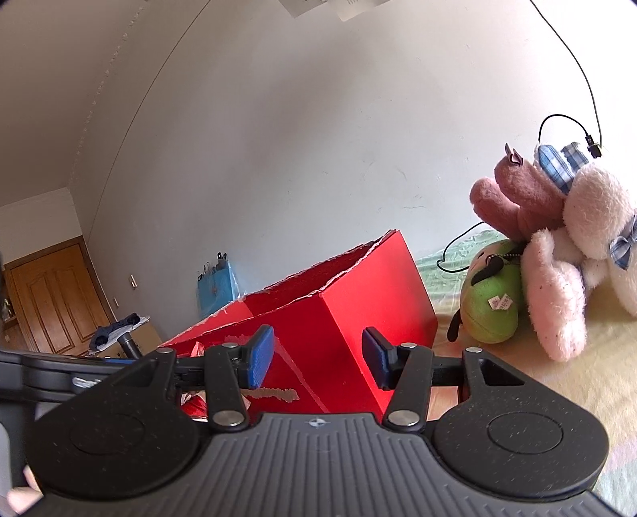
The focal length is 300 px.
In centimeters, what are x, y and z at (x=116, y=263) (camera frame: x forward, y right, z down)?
(167.1, -135.2, 3.5)

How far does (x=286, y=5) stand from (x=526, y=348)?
0.670m

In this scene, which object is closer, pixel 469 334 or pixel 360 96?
pixel 469 334

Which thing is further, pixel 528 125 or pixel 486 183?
pixel 528 125

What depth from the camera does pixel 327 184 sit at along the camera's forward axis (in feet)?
2.546

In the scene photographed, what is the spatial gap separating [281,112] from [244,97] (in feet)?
0.504

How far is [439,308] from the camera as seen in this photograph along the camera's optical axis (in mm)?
385

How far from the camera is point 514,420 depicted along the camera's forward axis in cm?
4.7

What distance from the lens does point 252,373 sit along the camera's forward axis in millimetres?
91

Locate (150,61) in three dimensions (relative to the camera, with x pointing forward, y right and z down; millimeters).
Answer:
(976, -762, -895)

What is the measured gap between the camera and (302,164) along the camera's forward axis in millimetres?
793

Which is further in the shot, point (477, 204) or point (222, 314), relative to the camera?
point (222, 314)

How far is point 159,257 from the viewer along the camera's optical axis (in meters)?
1.313

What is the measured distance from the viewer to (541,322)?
0.158 meters

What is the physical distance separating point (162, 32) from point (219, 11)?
0.391 m

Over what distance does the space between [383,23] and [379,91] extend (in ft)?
0.627

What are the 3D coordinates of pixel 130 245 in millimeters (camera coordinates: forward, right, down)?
(1471, -1075, -74)

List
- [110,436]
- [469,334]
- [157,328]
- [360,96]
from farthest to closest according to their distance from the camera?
1. [157,328]
2. [360,96]
3. [469,334]
4. [110,436]

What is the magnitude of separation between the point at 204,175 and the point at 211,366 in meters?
1.042

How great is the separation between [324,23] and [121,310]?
224.3cm

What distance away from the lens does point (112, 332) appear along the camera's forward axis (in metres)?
1.099

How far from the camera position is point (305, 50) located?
0.665m

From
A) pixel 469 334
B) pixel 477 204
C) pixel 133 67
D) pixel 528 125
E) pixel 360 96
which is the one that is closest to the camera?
pixel 469 334
